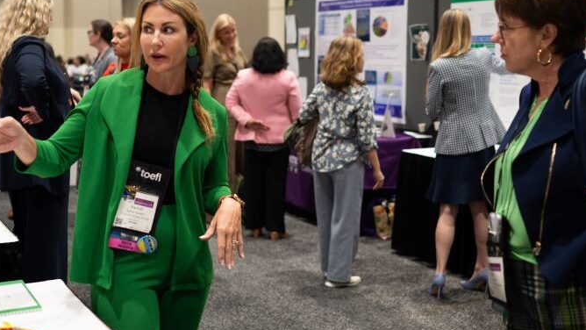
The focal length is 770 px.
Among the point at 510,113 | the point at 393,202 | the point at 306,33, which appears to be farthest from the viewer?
the point at 306,33

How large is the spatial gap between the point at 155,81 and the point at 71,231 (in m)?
3.96

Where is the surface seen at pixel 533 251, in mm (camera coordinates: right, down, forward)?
(515, 185, 1664)

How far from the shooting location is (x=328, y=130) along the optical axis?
14.2 feet

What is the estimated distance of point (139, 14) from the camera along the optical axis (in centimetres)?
200

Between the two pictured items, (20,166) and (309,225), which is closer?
(20,166)

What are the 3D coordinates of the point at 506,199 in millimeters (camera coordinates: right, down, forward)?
(481, 78, 1751)

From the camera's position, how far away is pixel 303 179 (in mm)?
6167

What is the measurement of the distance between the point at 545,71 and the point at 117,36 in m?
3.07

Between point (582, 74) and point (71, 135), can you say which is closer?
point (582, 74)

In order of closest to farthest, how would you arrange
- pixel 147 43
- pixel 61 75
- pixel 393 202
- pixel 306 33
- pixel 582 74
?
pixel 582 74 < pixel 147 43 < pixel 61 75 < pixel 393 202 < pixel 306 33

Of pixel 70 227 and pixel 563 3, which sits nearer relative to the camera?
pixel 563 3

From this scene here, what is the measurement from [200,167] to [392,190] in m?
3.82

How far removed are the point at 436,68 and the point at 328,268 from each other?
49.9 inches

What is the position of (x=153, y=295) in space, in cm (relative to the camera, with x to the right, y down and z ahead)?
(-35, 32, 191)

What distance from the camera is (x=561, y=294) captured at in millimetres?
1619

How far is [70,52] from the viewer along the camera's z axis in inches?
419

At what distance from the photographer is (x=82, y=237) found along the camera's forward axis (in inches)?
74.8

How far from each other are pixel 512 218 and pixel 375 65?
14.5 feet

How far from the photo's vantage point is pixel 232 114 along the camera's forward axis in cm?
536

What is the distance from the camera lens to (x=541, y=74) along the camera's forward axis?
1.76 meters

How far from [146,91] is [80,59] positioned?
351 inches

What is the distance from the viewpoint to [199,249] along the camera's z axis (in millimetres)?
1960
